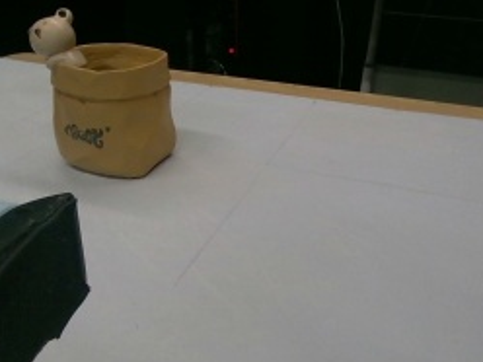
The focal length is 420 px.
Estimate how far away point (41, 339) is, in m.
0.07
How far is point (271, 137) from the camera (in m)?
0.36
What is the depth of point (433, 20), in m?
1.53
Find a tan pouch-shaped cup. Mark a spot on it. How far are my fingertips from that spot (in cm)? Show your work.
Where the fingertips would meet: at (287, 221), depth ≈ 11.2 cm
Tan pouch-shaped cup: at (113, 109), depth ≈ 26.8 cm
Ahead = object depth − fingertip depth = 26.8 − 11.2 = 15.6 cm
Right of the fingertips ≈ -9.8 cm
Down from the fingertips ≈ -6.1 cm
Total distance = √(ahead² + right² + down²) = √(15.6² + (-9.8)² + (-6.1)²) = 19.4 cm
